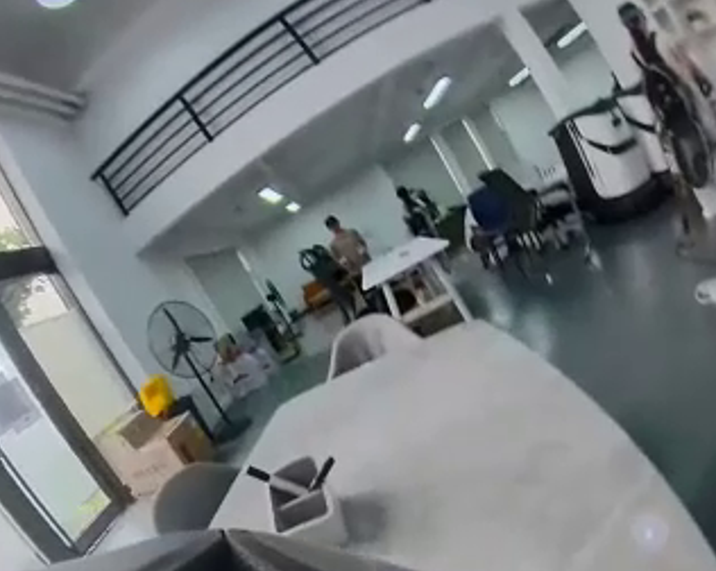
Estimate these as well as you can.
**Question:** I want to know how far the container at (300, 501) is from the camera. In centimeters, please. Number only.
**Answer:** 40.8

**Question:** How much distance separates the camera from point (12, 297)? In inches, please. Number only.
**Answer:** 81.1

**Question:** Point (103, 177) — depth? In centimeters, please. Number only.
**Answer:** 374.2

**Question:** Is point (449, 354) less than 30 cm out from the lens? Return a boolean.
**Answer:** false

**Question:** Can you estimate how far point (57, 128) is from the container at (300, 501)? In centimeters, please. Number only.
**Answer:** 557.5

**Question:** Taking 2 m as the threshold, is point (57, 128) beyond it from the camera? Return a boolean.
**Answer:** true

